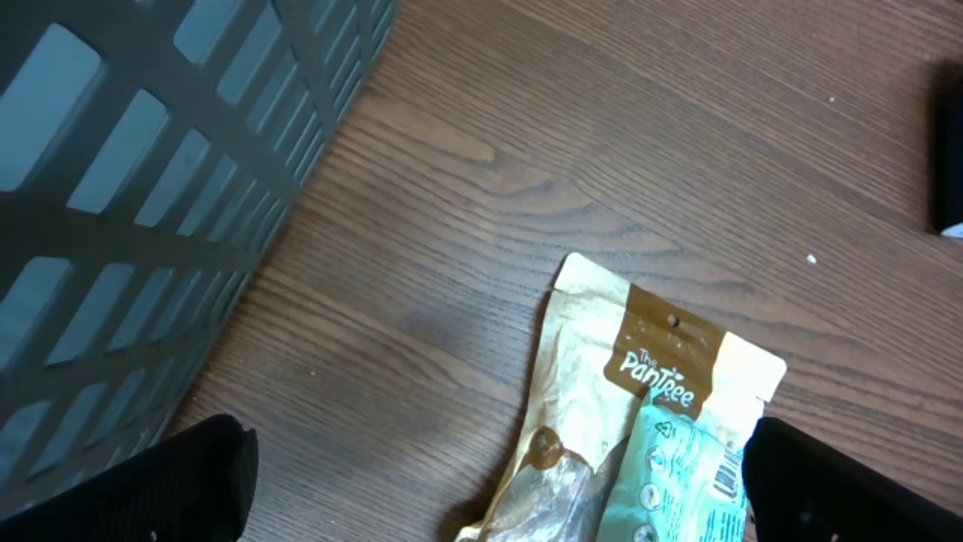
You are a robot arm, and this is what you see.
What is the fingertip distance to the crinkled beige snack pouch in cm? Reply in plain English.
Straight-line range from the fingertips to the crinkled beige snack pouch: 20.2 cm.
